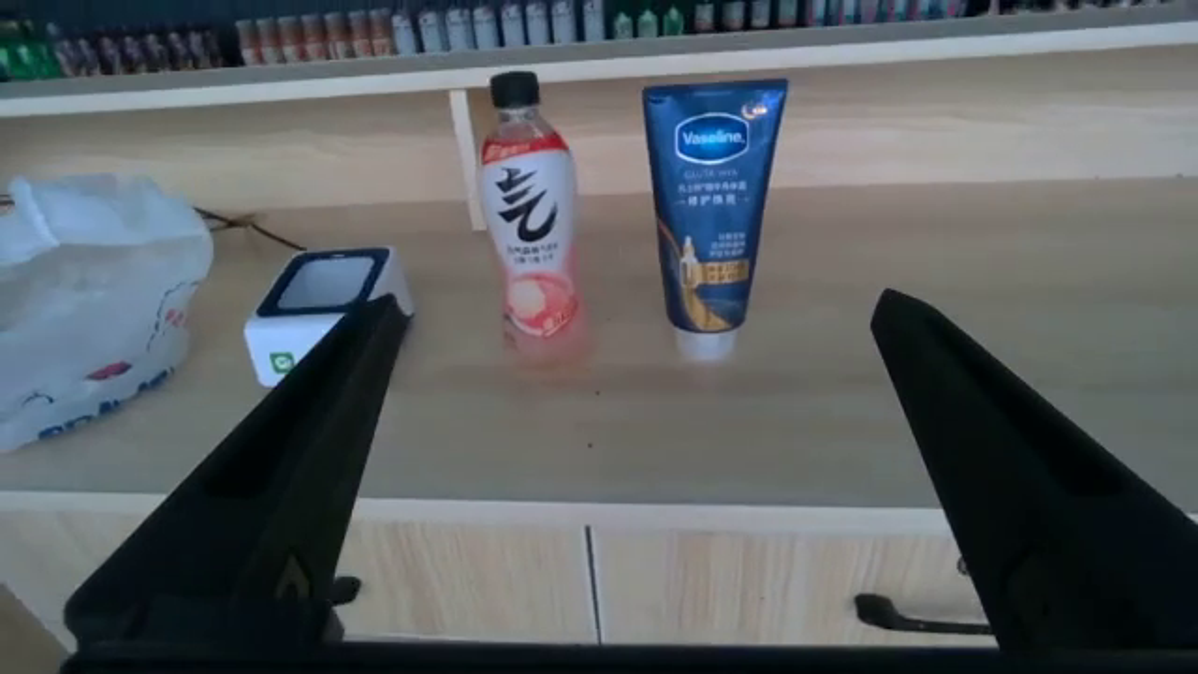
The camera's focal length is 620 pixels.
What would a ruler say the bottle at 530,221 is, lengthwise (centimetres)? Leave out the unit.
16.7

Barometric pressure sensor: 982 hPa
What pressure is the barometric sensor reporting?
982 hPa

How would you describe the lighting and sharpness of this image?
Rather dim and slightly soft

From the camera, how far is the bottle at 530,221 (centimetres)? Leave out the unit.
37.5

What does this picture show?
It shows two black gripper fingers in front of a wood-look counter with a few items on it, below a shelf lined with many small containers.

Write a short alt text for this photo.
A robot gripper faces a counter holding a drink bottle, a blue Vaseline tube, a small white device and a plastic bag.

